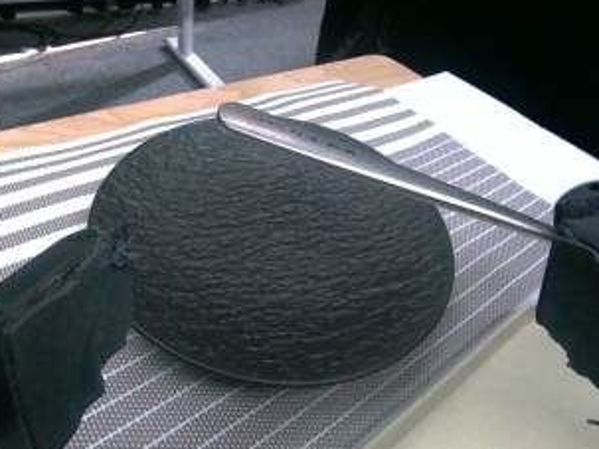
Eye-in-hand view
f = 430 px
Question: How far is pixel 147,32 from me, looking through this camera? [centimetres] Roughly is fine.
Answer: 182 cm

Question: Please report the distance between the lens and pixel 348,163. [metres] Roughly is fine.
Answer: 0.11 m

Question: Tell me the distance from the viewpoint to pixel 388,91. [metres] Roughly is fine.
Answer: 0.44 m

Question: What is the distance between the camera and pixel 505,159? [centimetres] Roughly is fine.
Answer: 38 cm

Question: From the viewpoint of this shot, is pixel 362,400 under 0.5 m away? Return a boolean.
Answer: true

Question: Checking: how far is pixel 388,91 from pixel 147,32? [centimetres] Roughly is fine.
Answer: 171 cm

